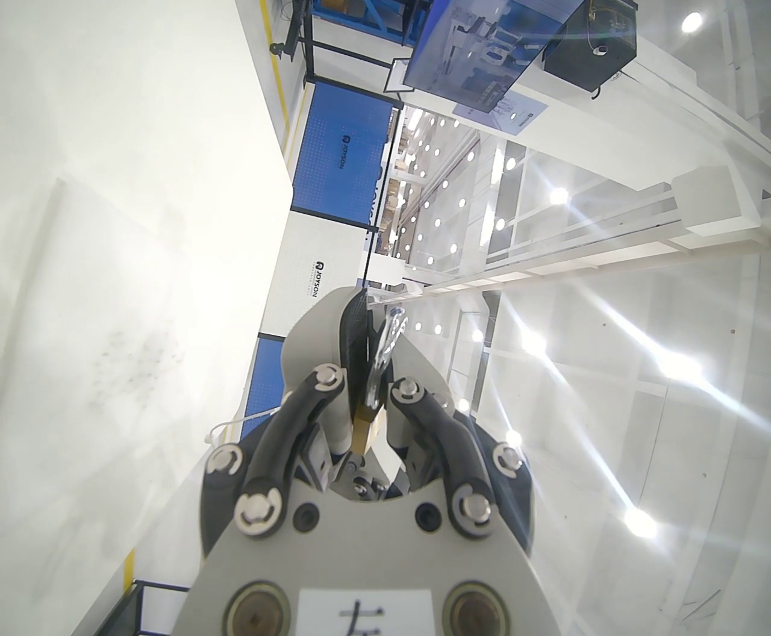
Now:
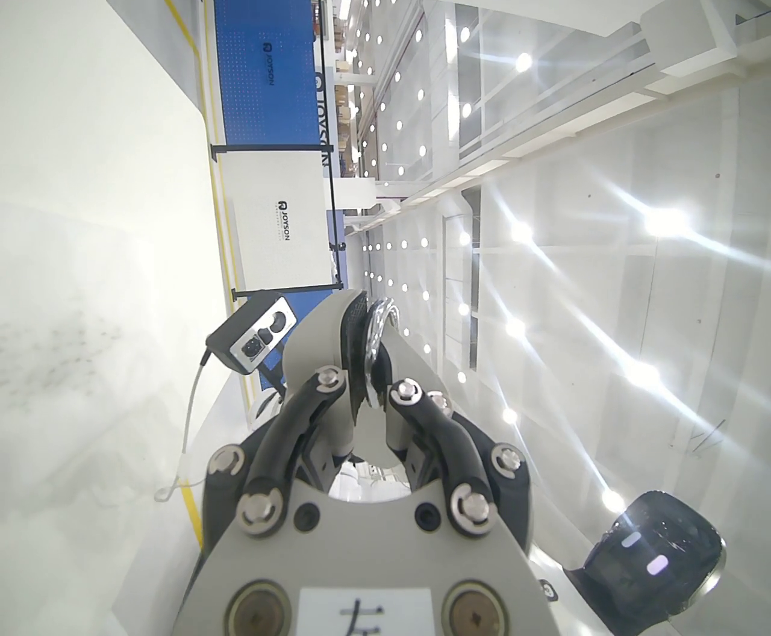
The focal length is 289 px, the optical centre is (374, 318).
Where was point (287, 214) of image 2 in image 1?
[321, 273]
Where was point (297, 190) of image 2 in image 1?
[336, 256]
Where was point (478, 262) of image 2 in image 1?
[487, 362]
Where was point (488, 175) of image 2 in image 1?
[510, 284]
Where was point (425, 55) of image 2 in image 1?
[473, 173]
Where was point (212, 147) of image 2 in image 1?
hidden
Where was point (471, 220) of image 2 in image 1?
[487, 320]
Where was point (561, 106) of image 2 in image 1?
[587, 240]
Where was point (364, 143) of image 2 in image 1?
[402, 229]
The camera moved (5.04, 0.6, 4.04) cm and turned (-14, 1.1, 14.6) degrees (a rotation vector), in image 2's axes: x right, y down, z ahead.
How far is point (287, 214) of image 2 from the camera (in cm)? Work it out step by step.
Match in image 1: (321, 273)
Lens distortion: small
With the camera's turn undone = (321, 273) rotated by (14, -1.1, -14.6) degrees = (292, 214)
Disparity in x = 292 − 287 = 5 px, too small to triangulate
Depth ≈ 311.7 cm
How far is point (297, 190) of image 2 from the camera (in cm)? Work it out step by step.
Match in image 1: (336, 256)
Lens distortion: small
With the camera's turn undone = (336, 256) rotated by (14, -1.1, -14.6) degrees = (302, 191)
Disparity in x = 302 − 297 = 5 px, too small to triangulate
Depth ≈ 306.1 cm
